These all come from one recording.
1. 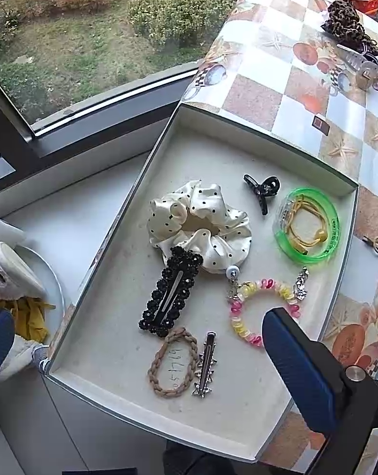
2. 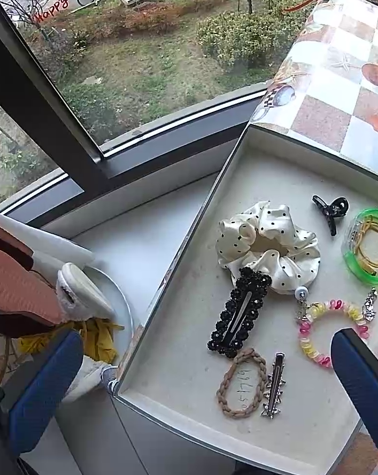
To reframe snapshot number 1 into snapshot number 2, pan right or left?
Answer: left
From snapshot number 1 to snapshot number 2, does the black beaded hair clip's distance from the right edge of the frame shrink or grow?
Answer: shrink
